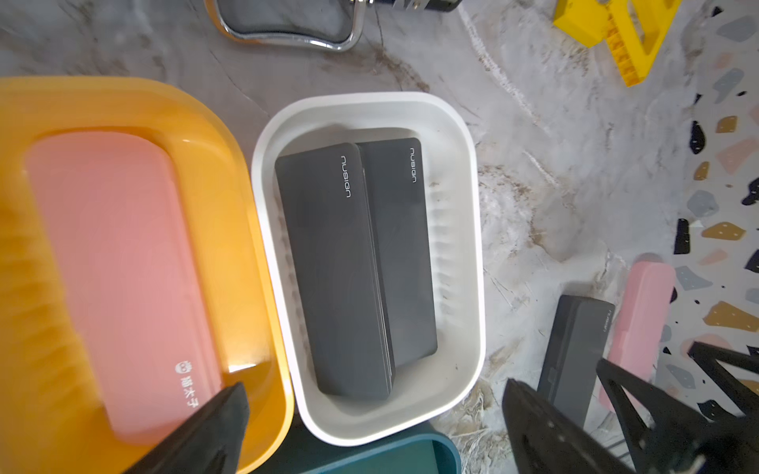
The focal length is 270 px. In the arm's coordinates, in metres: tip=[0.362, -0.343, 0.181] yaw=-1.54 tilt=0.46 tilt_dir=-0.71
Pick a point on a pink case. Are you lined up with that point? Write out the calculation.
Pink case: at (101, 176)
Where the gripper would land: (325, 293)
Gap right in the picture ≈ -0.140 m
Gap up in the picture ≈ 0.083 m
Picture right, in the arm's axes = (cos(yaw), sin(yaw)) = (cos(-1.54), sin(-1.54)) = (0.031, -1.000)
Picture up, in the arm's axes = (-sin(yaw), cos(yaw)) = (1.000, 0.031)
Move = gap right × picture right + gap up × picture up = -0.140 × (0.031, -1.000) + 0.083 × (1.000, 0.031) = (0.079, 0.143) m
New position = tip + move = (0.362, -0.343) + (0.079, 0.143) = (0.441, -0.200) m
Distance to move = √(0.079² + 0.143²) = 0.163 m
Lined up (within 0.02 m)? 0.163 ≥ 0.02, so no
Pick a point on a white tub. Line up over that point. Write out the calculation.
White tub: at (317, 122)
Where the gripper would land: (325, 293)
Gap right in the picture ≈ -0.003 m
Gap up in the picture ≈ 0.119 m
Picture right, in the arm's axes = (cos(yaw), sin(yaw)) = (cos(-1.54), sin(-1.54)) = (0.031, -1.000)
Picture up, in the arm's axes = (-sin(yaw), cos(yaw)) = (1.000, 0.031)
Move = gap right × picture right + gap up × picture up = -0.003 × (0.031, -1.000) + 0.119 × (1.000, 0.031) = (0.119, 0.007) m
New position = tip + move = (0.362, -0.343) + (0.119, 0.007) = (0.481, -0.336) m
Distance to move = √(0.119² + 0.007²) = 0.119 m
Lined up before the move (within 0.02 m)? 0.119 ≥ 0.02, so no
